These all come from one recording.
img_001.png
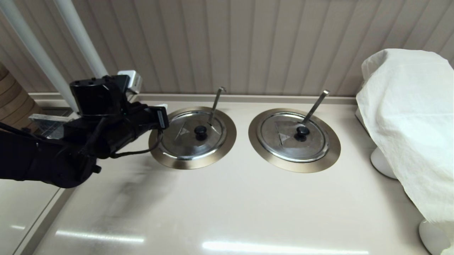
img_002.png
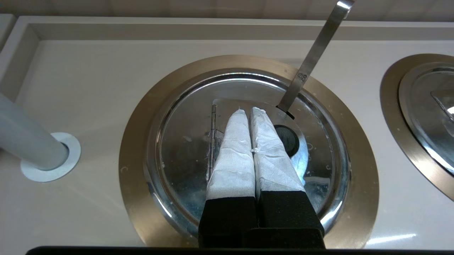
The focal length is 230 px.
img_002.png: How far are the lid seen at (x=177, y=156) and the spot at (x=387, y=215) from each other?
247mm
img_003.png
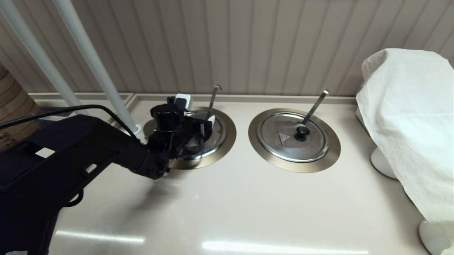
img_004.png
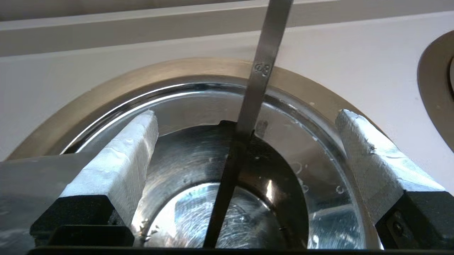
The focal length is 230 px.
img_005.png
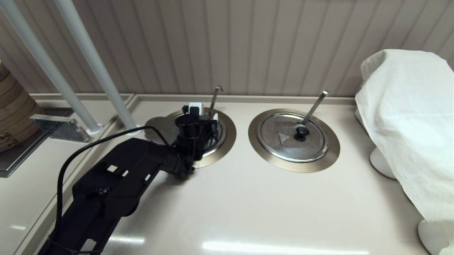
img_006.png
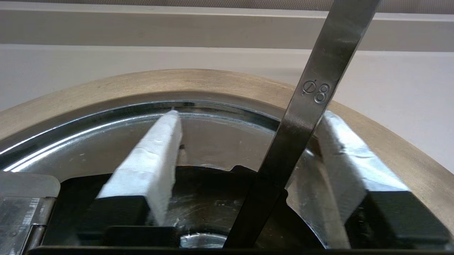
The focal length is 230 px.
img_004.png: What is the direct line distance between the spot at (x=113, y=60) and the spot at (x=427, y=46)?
343mm
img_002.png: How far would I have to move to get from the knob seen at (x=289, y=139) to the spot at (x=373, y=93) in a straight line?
190mm
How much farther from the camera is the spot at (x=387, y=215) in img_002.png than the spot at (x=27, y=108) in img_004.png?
58mm
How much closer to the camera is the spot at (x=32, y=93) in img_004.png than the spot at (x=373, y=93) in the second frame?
143mm
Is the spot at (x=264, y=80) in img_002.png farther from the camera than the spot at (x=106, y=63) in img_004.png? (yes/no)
Yes
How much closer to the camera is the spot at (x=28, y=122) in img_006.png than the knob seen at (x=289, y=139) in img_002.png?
141mm
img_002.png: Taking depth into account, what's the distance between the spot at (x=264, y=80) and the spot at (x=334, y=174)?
159mm
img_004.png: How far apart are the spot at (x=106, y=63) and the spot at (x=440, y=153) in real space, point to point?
307mm
